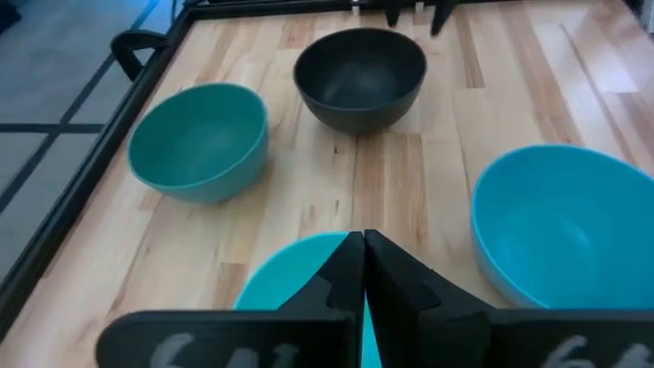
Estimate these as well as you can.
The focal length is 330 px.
Q1. To set a sponge in the opposite half of the image from the part of the cyan bowl at pixel 562,215, should the robot put it in the right or left half?
A1. left

Q2. Hit the cyan bowl at pixel 562,215 sideways toward the farthest side edge of the frame. Which way is that, left or right?
A2. left

